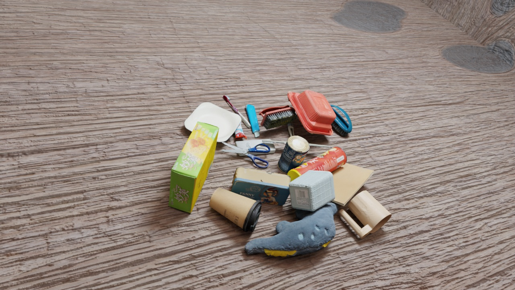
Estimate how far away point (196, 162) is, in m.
0.996
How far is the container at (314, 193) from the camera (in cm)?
105.8
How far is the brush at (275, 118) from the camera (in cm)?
131.4
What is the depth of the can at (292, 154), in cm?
119.7
